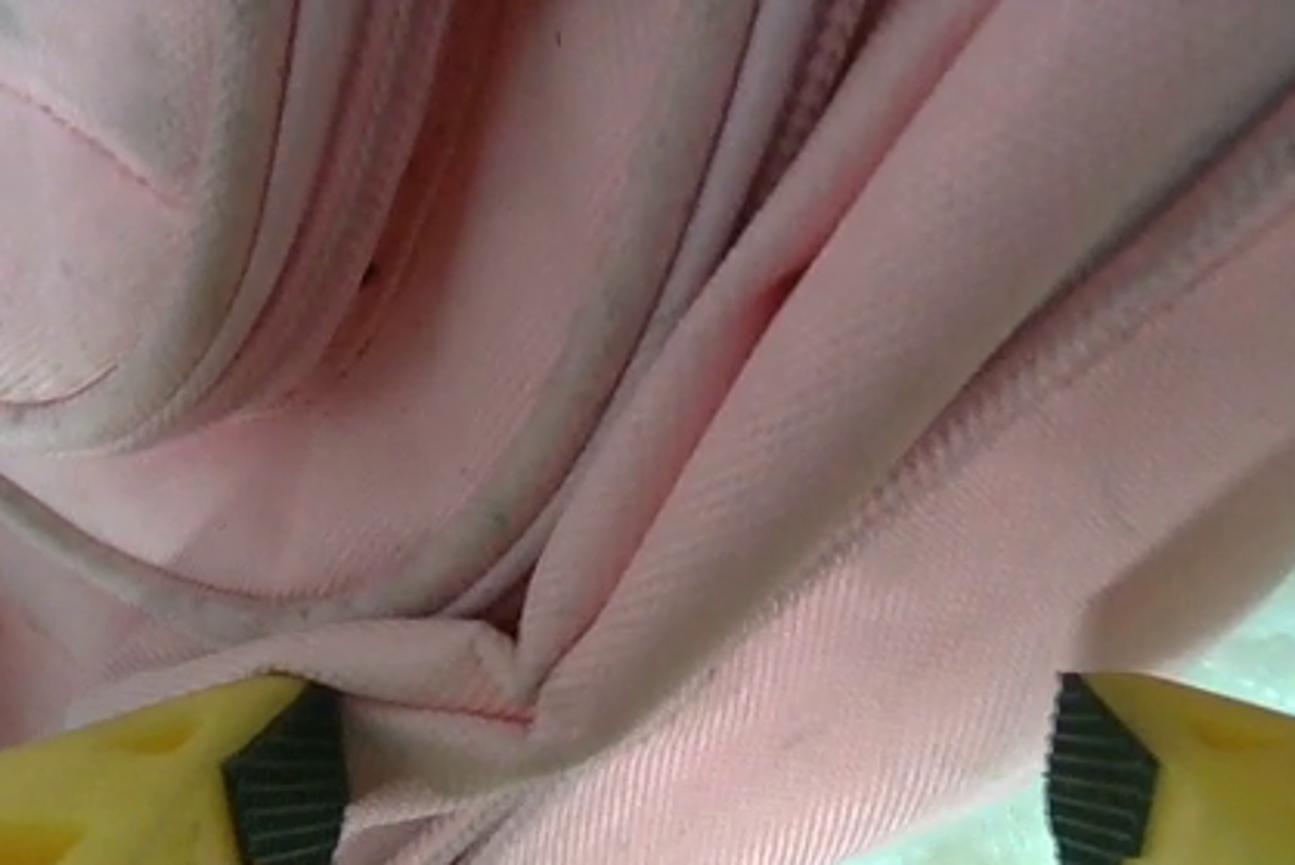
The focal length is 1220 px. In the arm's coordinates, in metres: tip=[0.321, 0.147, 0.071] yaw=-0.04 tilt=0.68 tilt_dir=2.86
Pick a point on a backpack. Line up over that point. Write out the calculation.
Backpack: at (680, 196)
Spot straight below the gripper: (741, 694)
Error right in the picture ≈ -0.005 m
Error up in the picture ≈ 0.041 m
Picture right, in the arm's axes = (cos(yaw), sin(yaw)) = (cos(-0.04), sin(-0.04)) = (0.999, -0.040)
Picture up, in the arm's axes = (-sin(yaw), cos(yaw)) = (0.040, 0.999)
Move = error right × picture right + error up × picture up = -0.005 × (0.999, -0.040) + 0.041 × (0.040, 0.999) = (-0.003, 0.041) m
Target = tip + move = (0.321, 0.147) + (-0.003, 0.041) = (0.318, 0.188) m
Distance to move = √((-0.003)² + 0.041²) = 0.041 m
Lined up to begin with (within 0.02 m)? 0.041 ≥ 0.02, so no
